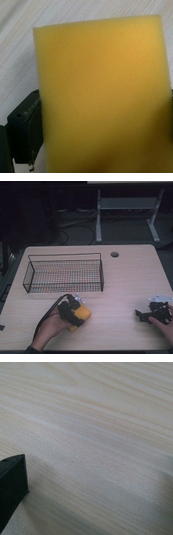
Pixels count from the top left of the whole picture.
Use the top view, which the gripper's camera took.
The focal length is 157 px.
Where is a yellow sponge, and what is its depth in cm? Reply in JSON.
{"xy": [101, 97], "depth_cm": 7.6}
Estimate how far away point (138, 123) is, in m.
0.076
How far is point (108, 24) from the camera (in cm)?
7.7
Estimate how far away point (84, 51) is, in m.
0.076
